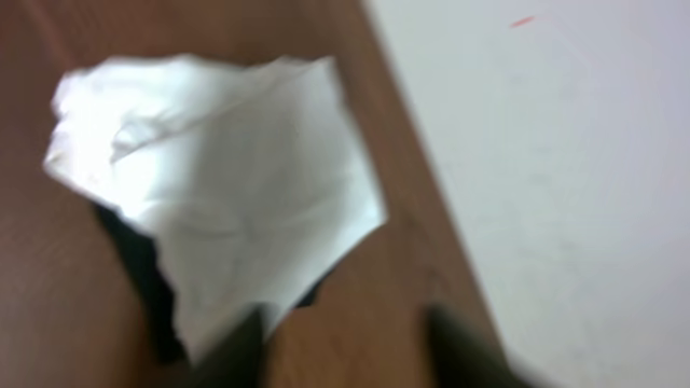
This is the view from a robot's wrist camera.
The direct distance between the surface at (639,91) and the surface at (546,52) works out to 9 cm.
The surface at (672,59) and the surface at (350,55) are 31 cm apart.
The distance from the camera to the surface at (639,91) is 33 cm.
